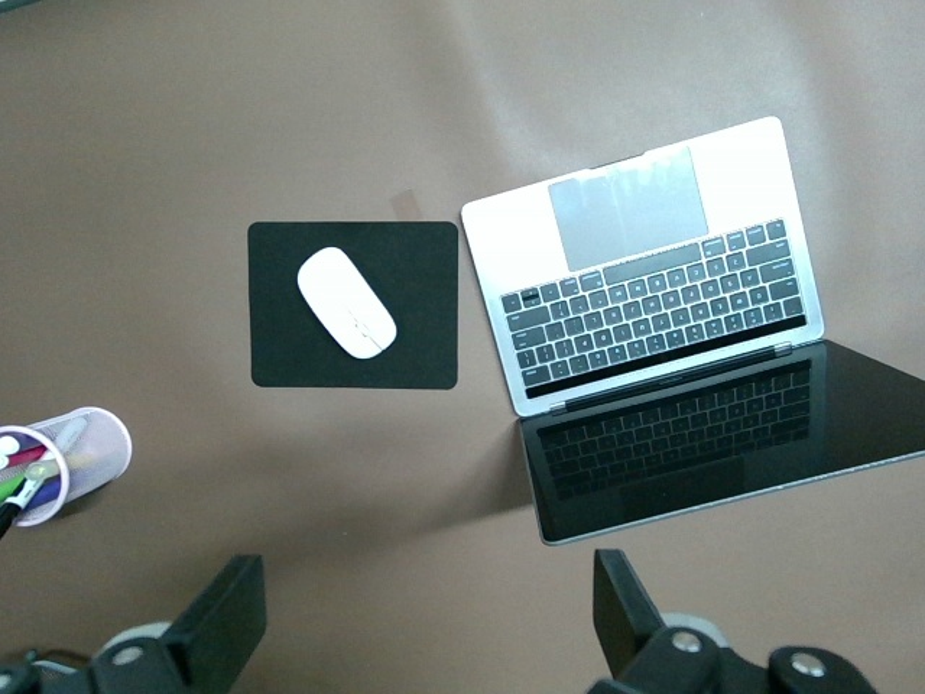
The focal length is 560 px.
Quick one: fingertip distance to the laptop seen at <654, 268>? Tell me briefly. Something like 42.7 centimeters.
